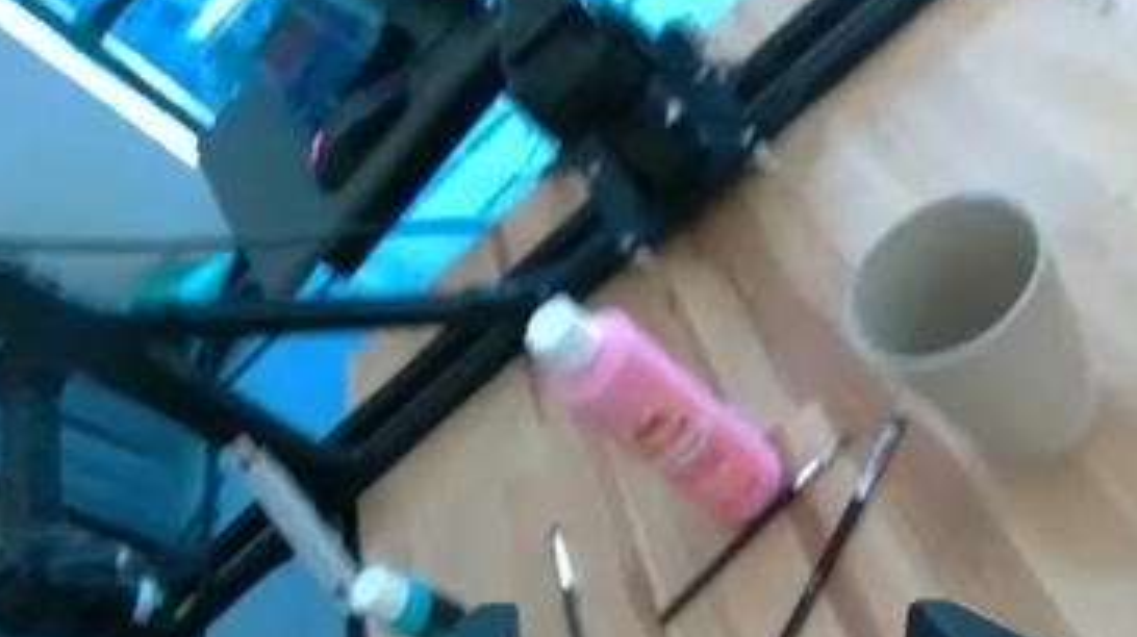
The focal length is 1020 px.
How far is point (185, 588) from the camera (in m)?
0.897
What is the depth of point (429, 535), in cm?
73.2
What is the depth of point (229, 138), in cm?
131.6
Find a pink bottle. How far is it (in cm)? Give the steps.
Position in the image: (604, 366)
Endpoints: (623, 439), (683, 371)
Size in the image = sqrt((683 - 623)^2 + (439 - 371)^2) = 91 px
Actual size: about 4.3 cm
Distance from the camera = focal length * actual size / size in the image = 1020 * 4.3 / 91 = 48.2 cm
